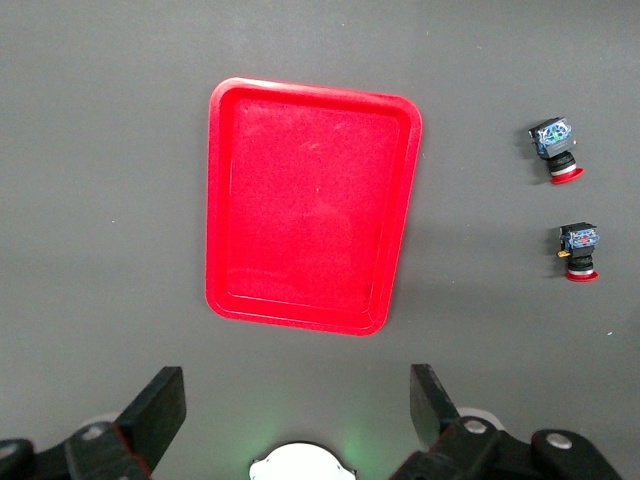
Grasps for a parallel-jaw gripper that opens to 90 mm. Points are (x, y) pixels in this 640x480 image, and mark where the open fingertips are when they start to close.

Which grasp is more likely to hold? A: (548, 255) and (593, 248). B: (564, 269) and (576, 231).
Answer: A

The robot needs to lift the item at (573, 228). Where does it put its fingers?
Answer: [[540, 258], [601, 243]]

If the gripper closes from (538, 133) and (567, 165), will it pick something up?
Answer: No

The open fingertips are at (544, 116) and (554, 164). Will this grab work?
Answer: No

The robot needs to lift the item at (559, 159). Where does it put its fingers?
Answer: [[530, 160], [575, 138]]

